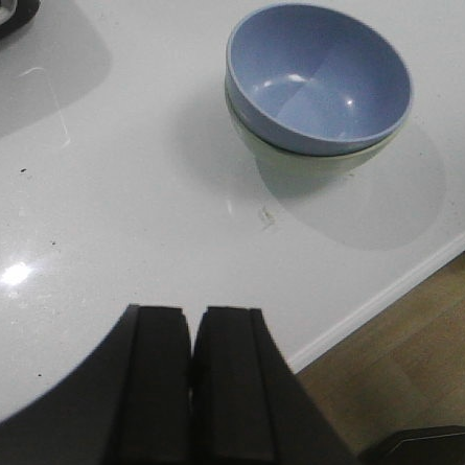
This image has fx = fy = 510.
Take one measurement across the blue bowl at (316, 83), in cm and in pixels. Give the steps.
Real size ~ 13.4 cm
Edges: (226, 79), (410, 79)
Apparent size = 410 - 226 = 184 px
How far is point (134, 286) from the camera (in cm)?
36.4
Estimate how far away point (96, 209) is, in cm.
39.6
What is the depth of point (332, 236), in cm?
37.5
